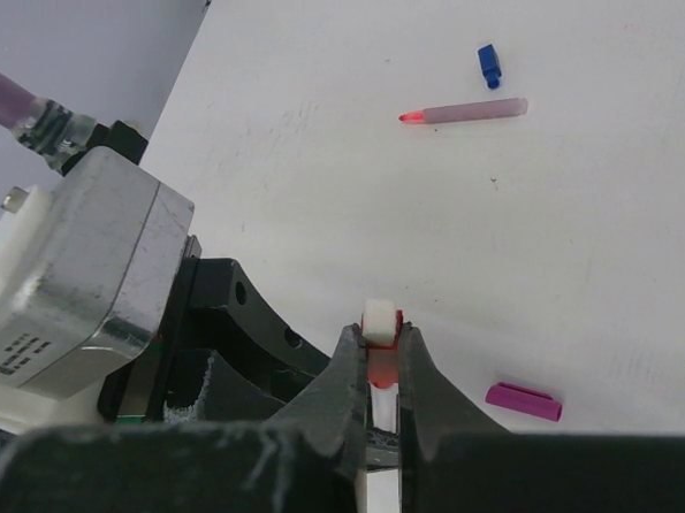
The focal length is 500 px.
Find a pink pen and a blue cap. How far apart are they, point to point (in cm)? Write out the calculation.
Pink pen: pixel (471, 110), depth ≈ 37.1 cm
Blue cap: pixel (488, 67), depth ≈ 36.4 cm
Offset across the image ≈ 3.2 cm
Depth offset = 37.1 − 36.4 = 0.7 cm
Total distance = √(offset across the image² + depth offset²) = √(3.2² + 0.7²) = 3.3 cm
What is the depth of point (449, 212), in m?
0.356
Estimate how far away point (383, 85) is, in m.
0.434
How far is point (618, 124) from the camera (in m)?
0.311
